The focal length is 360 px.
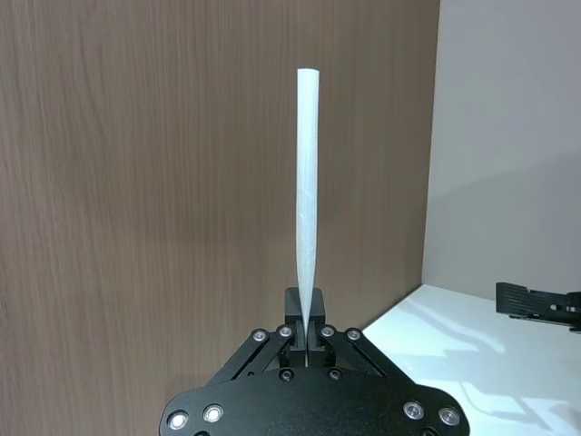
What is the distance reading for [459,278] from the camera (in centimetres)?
80.0

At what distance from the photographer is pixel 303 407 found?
0.318ft

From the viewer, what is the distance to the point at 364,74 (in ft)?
1.727

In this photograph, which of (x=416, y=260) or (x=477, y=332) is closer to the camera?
(x=477, y=332)

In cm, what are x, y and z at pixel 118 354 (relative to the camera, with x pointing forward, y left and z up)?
(27.9, 13.6, -10.4)

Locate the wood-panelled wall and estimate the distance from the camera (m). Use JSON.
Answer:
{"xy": [135, 181], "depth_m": 0.275}

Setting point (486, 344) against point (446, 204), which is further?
point (446, 204)

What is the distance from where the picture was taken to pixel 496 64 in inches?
26.57

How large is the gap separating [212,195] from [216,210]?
0.048 feet

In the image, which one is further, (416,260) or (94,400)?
(416,260)

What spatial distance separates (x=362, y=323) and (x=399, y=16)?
0.524 m

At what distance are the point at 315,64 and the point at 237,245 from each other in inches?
9.50

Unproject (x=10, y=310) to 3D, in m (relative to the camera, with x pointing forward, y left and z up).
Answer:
(0.219, 0.173, -0.054)

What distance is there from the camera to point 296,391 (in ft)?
0.333

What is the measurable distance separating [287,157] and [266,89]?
7.8 centimetres

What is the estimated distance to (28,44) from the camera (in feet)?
0.705

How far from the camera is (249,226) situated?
0.375 metres

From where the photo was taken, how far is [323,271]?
1.638 ft
